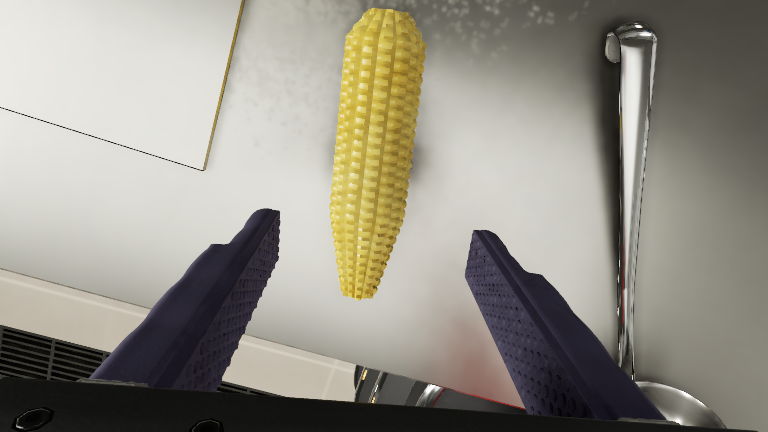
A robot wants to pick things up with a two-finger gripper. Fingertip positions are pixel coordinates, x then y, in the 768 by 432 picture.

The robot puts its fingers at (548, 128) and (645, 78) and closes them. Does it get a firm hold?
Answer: No

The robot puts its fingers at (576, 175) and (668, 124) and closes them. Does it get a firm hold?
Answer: Yes

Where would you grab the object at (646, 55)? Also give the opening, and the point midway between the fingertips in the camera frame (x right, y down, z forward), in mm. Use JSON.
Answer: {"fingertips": [[597, 228], [648, 218]], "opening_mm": 36, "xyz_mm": [163, 5, 312]}

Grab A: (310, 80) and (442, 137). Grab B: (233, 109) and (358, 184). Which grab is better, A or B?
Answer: A

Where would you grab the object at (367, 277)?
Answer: [[316, 156], [426, 168]]

